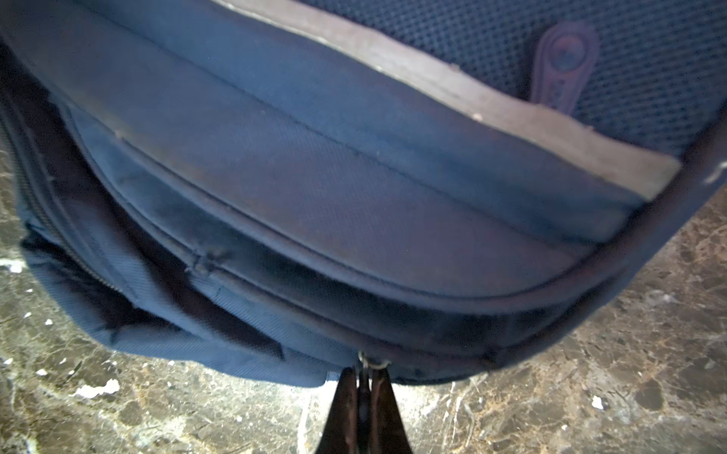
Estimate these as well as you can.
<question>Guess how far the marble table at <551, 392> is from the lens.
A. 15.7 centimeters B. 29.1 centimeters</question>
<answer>A. 15.7 centimeters</answer>
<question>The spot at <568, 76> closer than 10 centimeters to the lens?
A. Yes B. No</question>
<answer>A. Yes</answer>
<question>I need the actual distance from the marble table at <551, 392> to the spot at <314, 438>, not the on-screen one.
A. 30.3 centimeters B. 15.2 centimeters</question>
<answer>B. 15.2 centimeters</answer>
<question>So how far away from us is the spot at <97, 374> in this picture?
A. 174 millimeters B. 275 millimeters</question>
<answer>A. 174 millimeters</answer>
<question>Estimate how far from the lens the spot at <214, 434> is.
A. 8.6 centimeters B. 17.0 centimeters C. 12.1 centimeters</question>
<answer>B. 17.0 centimeters</answer>
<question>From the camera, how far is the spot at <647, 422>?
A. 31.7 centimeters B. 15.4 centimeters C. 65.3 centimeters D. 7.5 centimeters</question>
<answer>B. 15.4 centimeters</answer>
